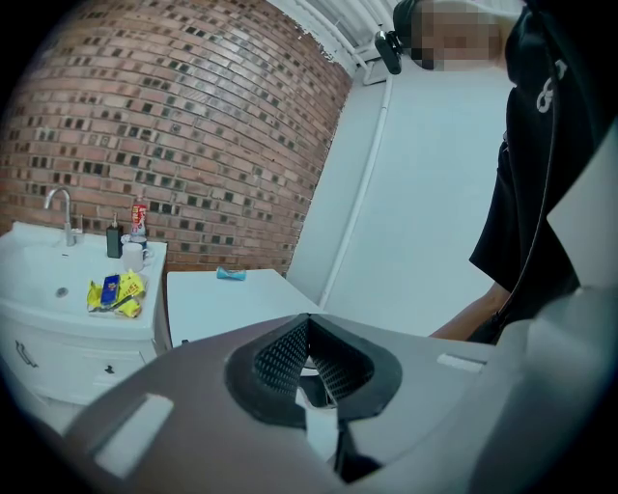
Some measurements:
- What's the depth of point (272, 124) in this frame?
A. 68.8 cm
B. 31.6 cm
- A
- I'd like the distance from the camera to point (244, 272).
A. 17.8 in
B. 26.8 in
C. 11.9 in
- B
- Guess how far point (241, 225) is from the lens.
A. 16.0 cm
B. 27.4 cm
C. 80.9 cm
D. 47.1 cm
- C
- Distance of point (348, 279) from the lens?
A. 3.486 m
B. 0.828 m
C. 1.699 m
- B
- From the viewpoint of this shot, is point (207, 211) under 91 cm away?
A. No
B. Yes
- B
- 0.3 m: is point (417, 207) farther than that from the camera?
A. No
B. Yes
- B
